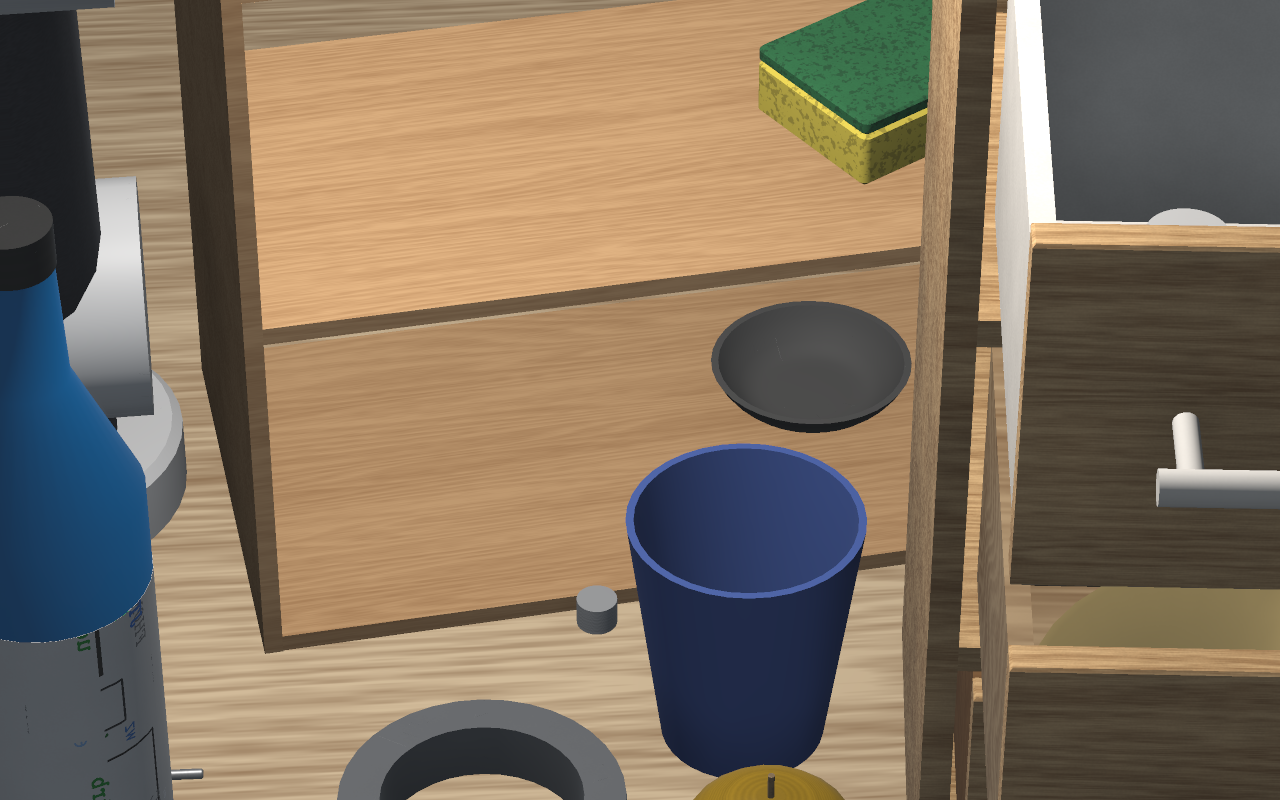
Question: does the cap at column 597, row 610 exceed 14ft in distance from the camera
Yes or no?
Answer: no

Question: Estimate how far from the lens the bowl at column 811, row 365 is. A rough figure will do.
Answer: 6ft

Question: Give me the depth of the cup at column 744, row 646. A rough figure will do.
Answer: 5ft

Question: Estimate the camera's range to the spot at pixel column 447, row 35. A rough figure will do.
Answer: 6ft

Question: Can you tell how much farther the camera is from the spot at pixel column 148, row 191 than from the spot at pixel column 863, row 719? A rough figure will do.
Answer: 1ft

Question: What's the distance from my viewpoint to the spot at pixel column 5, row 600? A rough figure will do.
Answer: 5ft

